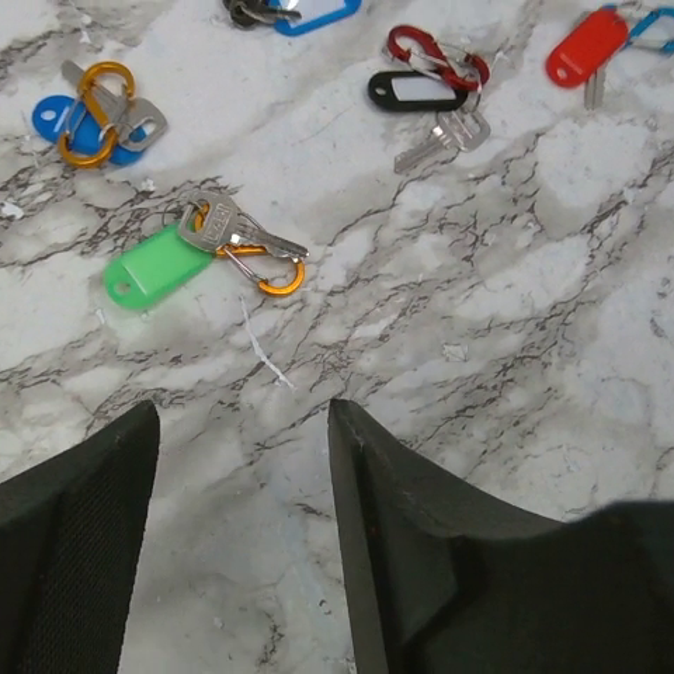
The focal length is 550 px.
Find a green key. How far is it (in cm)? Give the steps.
Location: (160, 263)
Edge pixels: (111, 297), (188, 244)
Span in the image = √((188 - 111)² + (297 - 244)²) = 93 px
True span ≈ 3.7 cm
Distance = focal length · true span / span in the image = 550 · 3.7 / 93 = 21.9 cm
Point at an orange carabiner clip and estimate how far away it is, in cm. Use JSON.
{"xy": [107, 66], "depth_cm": 23.1}
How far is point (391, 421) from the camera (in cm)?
22.4
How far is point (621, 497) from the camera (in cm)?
23.1
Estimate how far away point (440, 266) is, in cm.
24.0
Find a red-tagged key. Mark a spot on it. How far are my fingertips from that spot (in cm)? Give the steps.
Where the fingertips would meet: pixel (243, 413), depth ≈ 14.9 cm
Red-tagged key: pixel (604, 31), depth ≈ 26.8 cm
Forward = object depth - fingertip depth = 26.8 - 14.9 = 11.9 cm
Right of the fingertips ≈ 17.2 cm
Down from the fingertips ≈ -17.2 cm
Total distance = √(forward² + right² + down²) = √(11.9² + 17.2² + (-17.2)²) = 27.1 cm
